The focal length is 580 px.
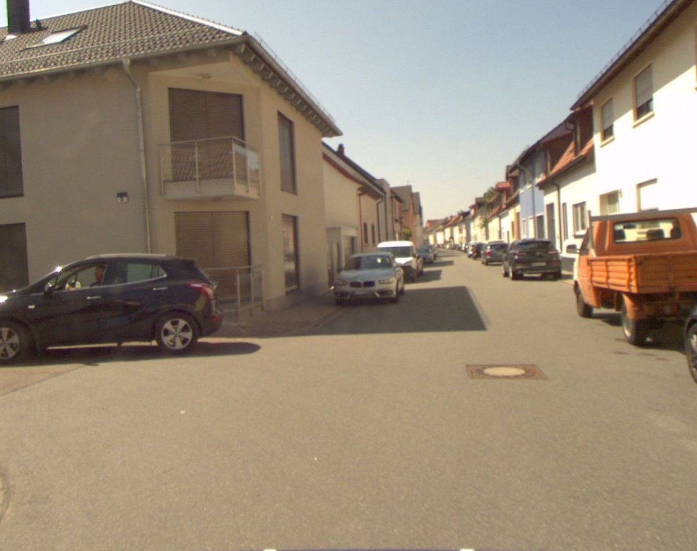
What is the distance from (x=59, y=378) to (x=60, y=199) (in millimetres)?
6586

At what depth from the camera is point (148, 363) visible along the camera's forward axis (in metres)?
8.94

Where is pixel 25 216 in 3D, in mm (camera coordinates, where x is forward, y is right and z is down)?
(13043, -7812, -1421)

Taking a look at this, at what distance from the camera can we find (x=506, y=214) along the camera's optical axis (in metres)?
57.1

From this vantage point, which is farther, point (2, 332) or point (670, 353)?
point (670, 353)

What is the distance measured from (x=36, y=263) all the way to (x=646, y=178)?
16.1 metres

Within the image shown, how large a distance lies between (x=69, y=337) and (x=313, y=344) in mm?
4195

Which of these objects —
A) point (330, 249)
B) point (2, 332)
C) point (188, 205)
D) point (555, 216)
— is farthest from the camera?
point (555, 216)

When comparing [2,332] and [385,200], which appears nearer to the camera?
[2,332]

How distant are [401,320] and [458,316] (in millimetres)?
1253

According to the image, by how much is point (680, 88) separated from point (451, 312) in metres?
7.29

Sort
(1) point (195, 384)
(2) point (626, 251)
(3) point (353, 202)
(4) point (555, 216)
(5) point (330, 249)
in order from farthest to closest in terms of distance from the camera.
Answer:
(4) point (555, 216) > (3) point (353, 202) > (5) point (330, 249) > (2) point (626, 251) > (1) point (195, 384)

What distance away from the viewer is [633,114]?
58.4 ft

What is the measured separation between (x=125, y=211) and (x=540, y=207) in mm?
27796

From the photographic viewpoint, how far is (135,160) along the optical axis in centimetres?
1256

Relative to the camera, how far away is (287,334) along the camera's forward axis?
39.6 feet

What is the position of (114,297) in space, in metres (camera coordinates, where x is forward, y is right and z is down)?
(8.55, -3.63, 0.34)

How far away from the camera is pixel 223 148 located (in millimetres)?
13683

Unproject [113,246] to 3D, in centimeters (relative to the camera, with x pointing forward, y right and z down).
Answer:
(1279, -548, -68)

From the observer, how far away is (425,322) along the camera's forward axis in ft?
42.2

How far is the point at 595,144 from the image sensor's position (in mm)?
22217

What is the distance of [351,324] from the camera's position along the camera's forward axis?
43.7 feet

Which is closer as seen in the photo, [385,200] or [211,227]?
[211,227]
